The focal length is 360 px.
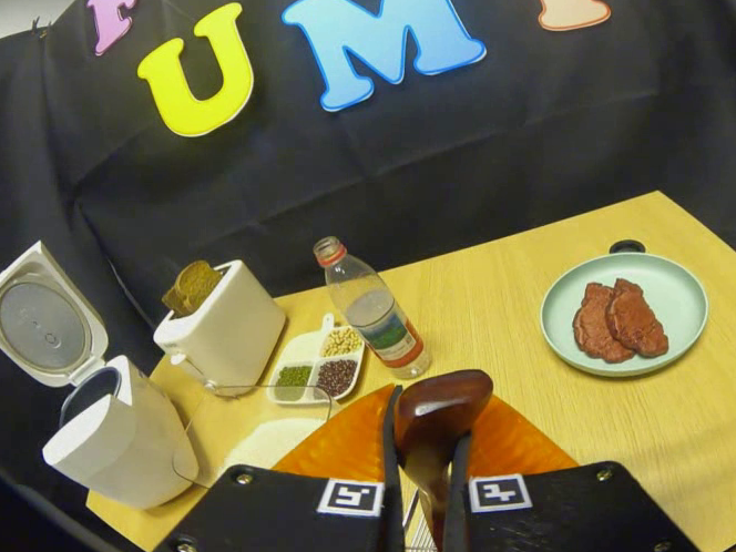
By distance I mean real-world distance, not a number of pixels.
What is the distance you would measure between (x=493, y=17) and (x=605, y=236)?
0.505m

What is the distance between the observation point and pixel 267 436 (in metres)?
0.429

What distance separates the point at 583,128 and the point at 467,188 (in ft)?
0.915

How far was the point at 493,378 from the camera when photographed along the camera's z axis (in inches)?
14.75

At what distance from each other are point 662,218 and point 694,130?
34.0 centimetres

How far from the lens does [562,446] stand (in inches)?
10.27

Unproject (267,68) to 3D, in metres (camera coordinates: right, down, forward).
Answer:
(-0.226, -0.470, 0.598)

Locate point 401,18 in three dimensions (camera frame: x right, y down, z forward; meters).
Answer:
(0.043, -0.545, 0.504)

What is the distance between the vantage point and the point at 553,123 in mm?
551

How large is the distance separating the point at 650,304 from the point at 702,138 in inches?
21.92

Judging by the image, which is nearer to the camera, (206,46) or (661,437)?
(661,437)

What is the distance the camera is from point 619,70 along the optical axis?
450 millimetres

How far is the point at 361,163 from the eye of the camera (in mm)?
678

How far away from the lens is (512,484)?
68mm

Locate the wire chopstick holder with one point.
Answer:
(419, 543)

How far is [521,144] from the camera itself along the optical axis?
1.941 ft

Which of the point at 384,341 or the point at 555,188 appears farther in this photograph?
the point at 555,188

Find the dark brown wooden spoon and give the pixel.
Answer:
(436, 416)

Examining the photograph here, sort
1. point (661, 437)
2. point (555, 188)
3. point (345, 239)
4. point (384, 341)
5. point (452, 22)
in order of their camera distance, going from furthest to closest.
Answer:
point (345, 239), point (555, 188), point (452, 22), point (384, 341), point (661, 437)
